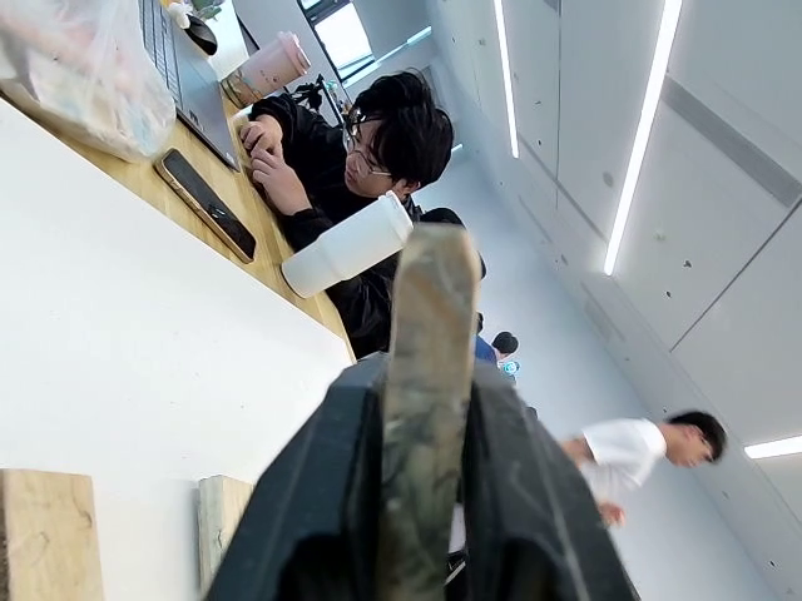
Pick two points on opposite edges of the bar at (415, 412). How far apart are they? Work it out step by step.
Actual span ≈ 1.4 cm
Edge pixels: (382, 409), (466, 417)
Span in pixels = √((466 − 382)² + (417 − 409)²) = 84 px
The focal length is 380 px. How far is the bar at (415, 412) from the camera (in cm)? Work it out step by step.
Distance = focal length × actual span ÷ span in pixels = 380 × 1.4 ÷ 84 = 6.3 cm
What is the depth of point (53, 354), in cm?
21.3
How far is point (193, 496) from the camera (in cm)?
25.5
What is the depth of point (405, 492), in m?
0.064
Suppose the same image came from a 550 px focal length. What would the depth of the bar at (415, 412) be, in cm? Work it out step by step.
Distance = focal length × actual span ÷ span in pixels = 550 × 1.4 ÷ 84 = 9.2 cm
